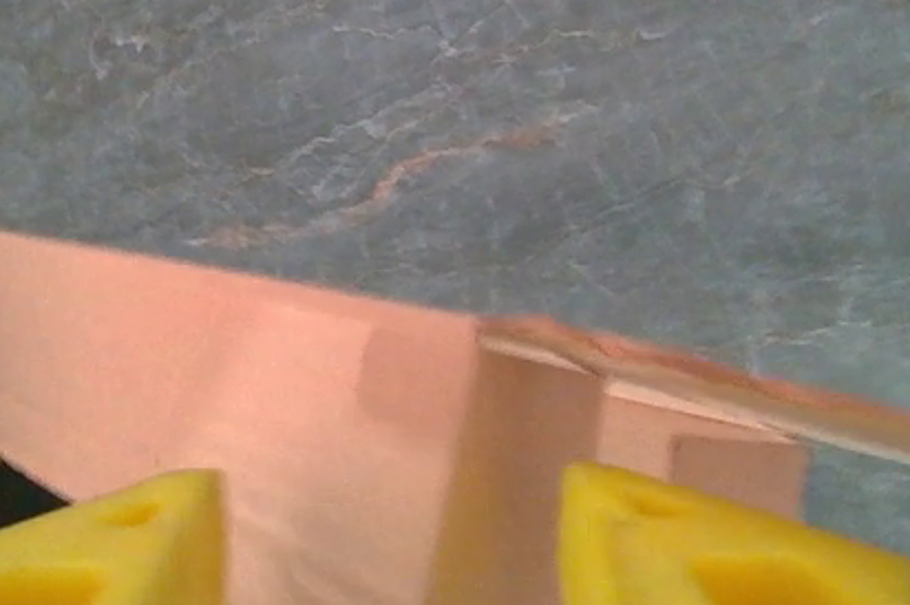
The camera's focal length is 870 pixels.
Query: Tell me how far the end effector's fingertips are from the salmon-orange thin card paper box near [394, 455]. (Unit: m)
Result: 0.005 metres.
